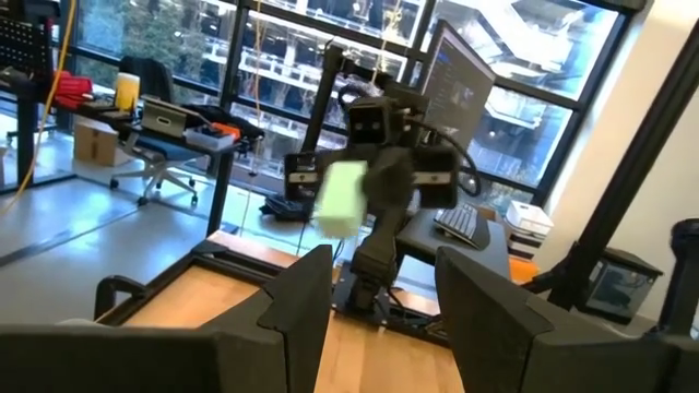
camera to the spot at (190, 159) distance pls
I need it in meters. 3.063 meters
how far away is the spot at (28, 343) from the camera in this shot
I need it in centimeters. 3.5 centimeters
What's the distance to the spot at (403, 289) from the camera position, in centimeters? 87.0 centimeters
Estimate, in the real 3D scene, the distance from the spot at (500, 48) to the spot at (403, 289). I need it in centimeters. 311.7 centimeters
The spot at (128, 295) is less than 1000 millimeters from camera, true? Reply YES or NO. YES
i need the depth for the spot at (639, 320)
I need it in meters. 3.136 meters
